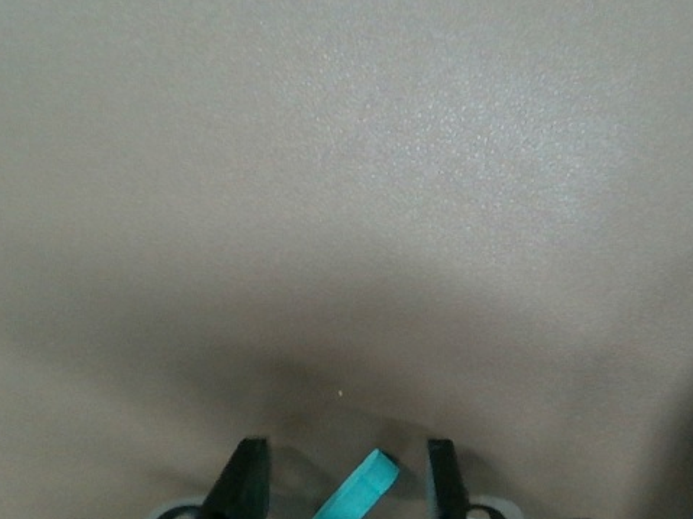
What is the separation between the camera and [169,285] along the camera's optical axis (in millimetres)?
158

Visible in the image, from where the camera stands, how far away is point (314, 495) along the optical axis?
0.519 feet

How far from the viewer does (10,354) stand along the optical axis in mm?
162

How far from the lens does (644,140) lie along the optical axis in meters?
0.146

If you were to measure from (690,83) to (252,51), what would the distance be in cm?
11.8

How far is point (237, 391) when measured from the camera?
158 millimetres

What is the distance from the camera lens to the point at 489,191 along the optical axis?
0.492 ft

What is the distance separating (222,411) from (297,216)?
59 millimetres

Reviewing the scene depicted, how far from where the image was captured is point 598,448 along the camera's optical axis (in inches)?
5.96

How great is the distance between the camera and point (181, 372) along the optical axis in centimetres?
15.9

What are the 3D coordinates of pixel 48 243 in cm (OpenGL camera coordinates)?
(-8.2, 0.4, -16.0)

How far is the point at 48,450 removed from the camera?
163 mm

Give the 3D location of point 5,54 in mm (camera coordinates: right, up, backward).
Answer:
(-93, 56, -157)

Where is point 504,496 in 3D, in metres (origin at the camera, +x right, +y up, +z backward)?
(0.044, -0.067, -0.154)

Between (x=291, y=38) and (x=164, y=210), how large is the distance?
0.191 feet

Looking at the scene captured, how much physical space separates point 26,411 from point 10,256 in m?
0.044

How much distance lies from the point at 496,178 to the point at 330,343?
0.210ft

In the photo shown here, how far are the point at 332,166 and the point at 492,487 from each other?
10.0 centimetres
